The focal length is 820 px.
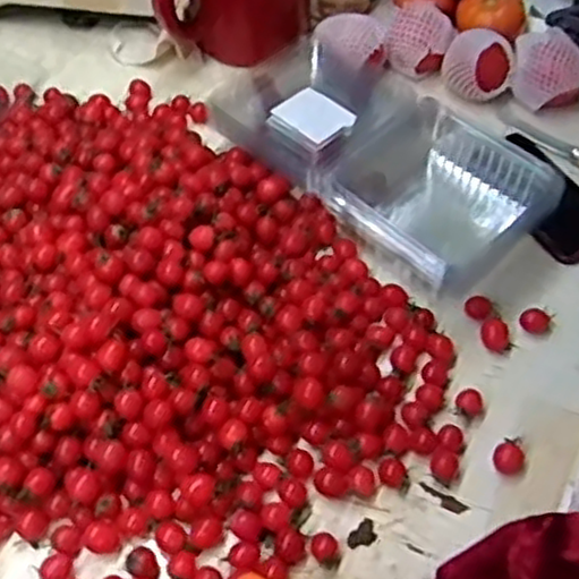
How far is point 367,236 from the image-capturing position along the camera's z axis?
78.1 cm

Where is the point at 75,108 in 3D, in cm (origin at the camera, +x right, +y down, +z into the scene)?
(-25.0, -21.2, 93.9)

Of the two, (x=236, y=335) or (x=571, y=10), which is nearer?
(x=236, y=335)

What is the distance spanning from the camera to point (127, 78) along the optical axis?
99.5 cm

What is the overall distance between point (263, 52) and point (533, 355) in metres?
0.523

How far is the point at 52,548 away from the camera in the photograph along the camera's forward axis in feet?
2.155

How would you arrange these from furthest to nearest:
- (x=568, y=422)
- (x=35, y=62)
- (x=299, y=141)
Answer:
1. (x=35, y=62)
2. (x=299, y=141)
3. (x=568, y=422)

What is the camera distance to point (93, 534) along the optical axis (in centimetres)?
65.7

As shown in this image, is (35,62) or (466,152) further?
(35,62)

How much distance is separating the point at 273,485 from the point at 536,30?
611mm

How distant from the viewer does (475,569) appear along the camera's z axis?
49.8 cm

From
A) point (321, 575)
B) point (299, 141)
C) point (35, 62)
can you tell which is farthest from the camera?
point (35, 62)

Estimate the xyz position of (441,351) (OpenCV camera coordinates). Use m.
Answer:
(0.140, 0.057, 0.761)

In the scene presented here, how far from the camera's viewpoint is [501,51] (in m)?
0.928

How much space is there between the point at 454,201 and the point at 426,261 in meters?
0.145

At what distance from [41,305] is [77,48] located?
447mm

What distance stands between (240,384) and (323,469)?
4.01 inches

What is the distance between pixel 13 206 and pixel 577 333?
56.3cm

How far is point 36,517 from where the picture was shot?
663 millimetres

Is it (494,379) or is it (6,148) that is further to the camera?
(6,148)

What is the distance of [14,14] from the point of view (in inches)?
40.76

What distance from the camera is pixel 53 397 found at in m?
0.663

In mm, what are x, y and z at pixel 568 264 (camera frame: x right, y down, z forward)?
(279, -25, 828)
